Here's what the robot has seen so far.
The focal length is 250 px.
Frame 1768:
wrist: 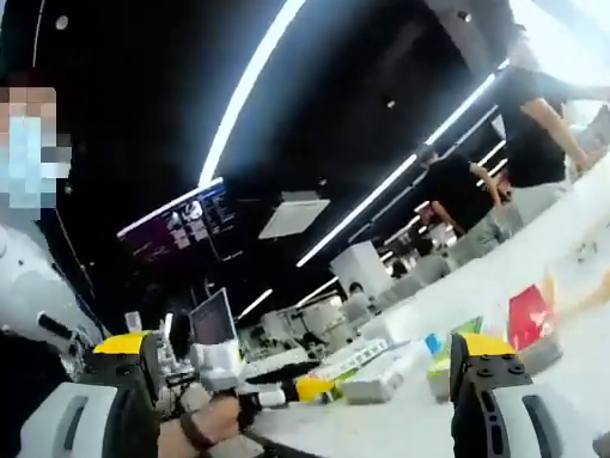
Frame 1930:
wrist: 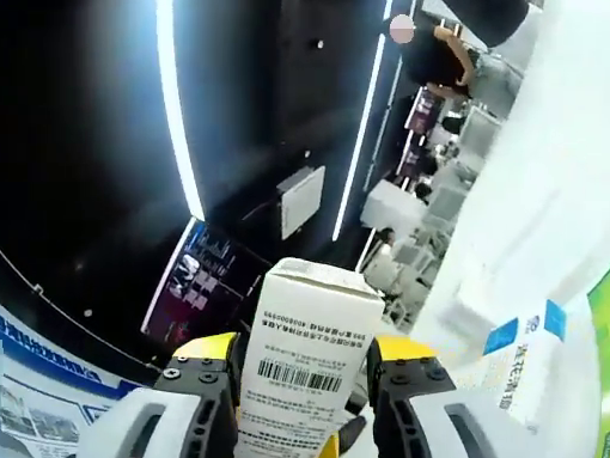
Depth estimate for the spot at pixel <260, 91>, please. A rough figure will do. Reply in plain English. Roughly 2.4 m.
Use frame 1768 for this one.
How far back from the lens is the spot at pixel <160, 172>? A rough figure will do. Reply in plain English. Approximately 2.3 m.
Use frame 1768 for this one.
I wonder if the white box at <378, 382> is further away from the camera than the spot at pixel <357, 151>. no
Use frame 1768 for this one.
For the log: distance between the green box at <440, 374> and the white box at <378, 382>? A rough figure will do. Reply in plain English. 0.1 m
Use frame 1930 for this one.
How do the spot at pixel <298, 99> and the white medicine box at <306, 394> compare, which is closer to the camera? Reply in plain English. It's the white medicine box at <306, 394>.
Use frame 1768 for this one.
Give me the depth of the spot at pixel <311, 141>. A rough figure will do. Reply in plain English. It's about 3.0 m away.
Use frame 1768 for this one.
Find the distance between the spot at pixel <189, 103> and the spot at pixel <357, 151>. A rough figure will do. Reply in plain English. That's roughly 2.4 m.
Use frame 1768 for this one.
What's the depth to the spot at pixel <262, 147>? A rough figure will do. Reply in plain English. Looks like 2.8 m.
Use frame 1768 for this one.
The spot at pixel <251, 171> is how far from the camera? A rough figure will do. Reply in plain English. Looks like 3.0 m.
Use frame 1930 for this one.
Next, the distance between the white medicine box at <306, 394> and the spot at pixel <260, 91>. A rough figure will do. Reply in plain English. My estimate is 2.8 m.
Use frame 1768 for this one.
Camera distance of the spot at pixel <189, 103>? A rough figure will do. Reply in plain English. It's 1.9 m away.
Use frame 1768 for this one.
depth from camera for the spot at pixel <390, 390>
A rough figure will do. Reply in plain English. That's 0.2 m.
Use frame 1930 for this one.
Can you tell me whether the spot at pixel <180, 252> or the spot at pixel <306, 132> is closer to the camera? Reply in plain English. It's the spot at pixel <180, 252>.
